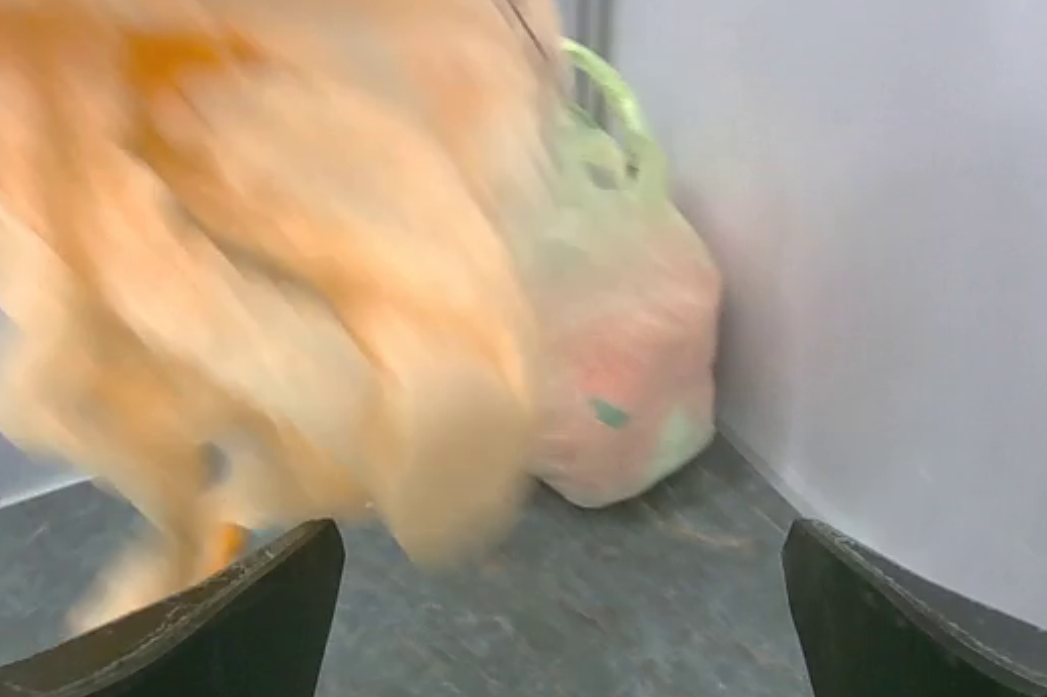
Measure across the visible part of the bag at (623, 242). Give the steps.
Physical span ≈ 32.0 cm
Edges: (623, 81), (623, 500)
Span in the image = 500 - 81 = 419 px
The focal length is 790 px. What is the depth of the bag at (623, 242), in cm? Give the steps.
Depth = focal length · physical span / span in the image = 790 · 32.0 / 419 = 60.3 cm
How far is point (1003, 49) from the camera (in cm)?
43.8
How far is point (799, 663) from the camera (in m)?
0.588
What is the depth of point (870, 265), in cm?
57.3
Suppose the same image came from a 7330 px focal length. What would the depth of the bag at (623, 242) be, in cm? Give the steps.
Depth = focal length · physical span / span in the image = 7330 · 32.0 / 419 = 559.8 cm
